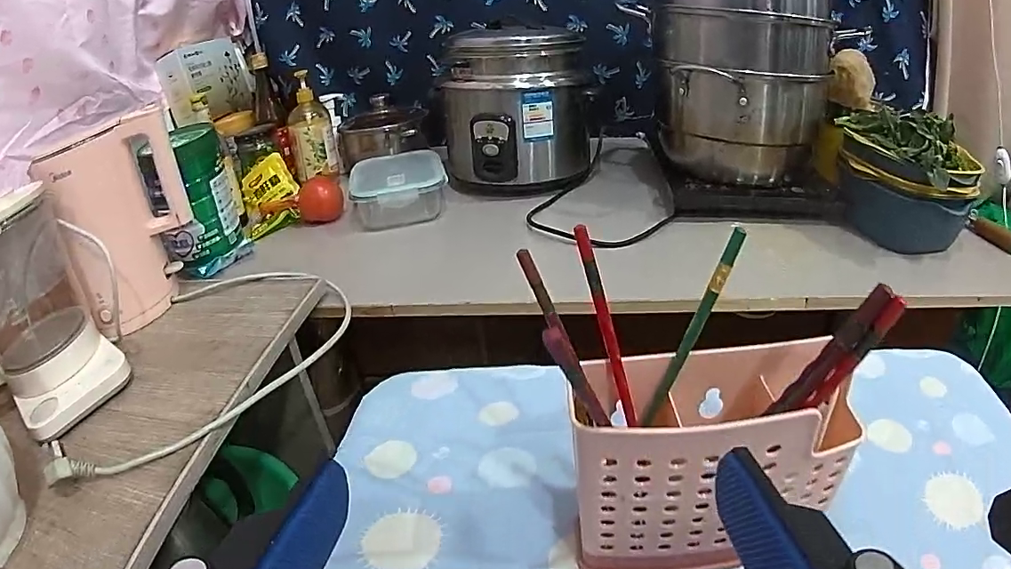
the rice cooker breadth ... 9 in
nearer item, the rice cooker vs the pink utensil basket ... the pink utensil basket
